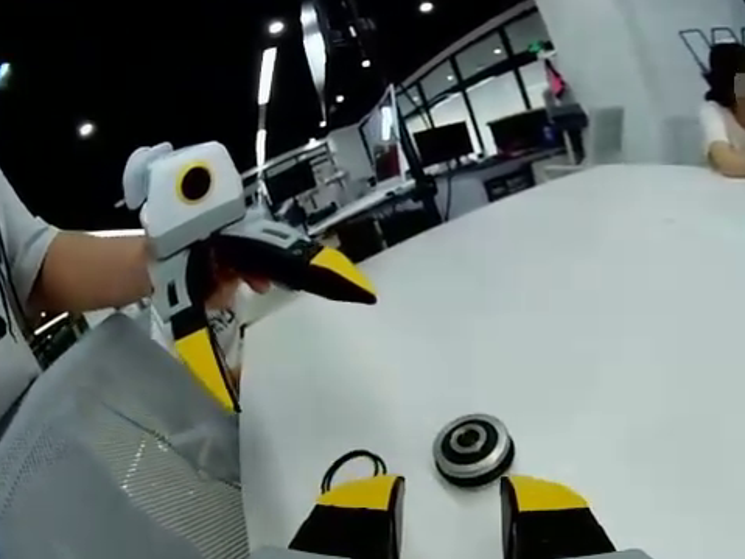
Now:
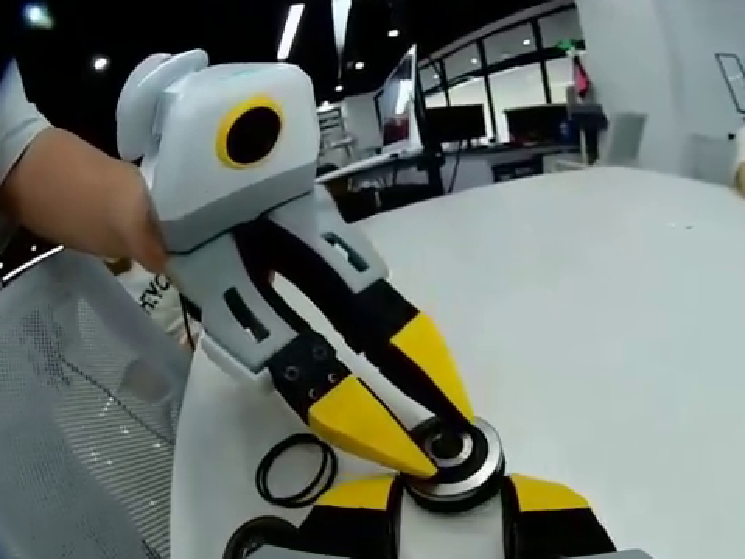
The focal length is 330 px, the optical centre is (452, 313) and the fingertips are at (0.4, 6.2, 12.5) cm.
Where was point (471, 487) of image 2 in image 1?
[489, 466]
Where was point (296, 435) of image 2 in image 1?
[353, 451]
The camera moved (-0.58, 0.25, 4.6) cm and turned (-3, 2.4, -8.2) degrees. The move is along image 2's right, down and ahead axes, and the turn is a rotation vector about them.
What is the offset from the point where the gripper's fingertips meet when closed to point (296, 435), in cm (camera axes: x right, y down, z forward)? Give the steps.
Match in image 1: (353, 451)
Lens distortion: large, but it has little effect on this depth
With the camera's turn undone = (353, 451) rotated by (3, -2.4, 8.2) degrees = (322, 417)
Parallax in x = 322 - 296 = 26 px
Pixels from centre = 322 - 452 = -130 px
Depth = (focal length * move right - pixels from centre * move ahead) / parallax = (330 * (-0.58) - (-130) * 4.6) / 26 = (-191.4 - (-598)) / 26 = 406.6 / 26 = 15.6 cm
Right of the camera ~ -8.4 cm
Down from the camera ~ 6.6 cm
Offset = (right, down, depth) - fingertips = (-8.4, 6.6, 15.6) - (0.4, 6.2, 12.5) = (-8.8, 0.4, 3.1) cm
If I closed now, would that point be between the fingertips? no
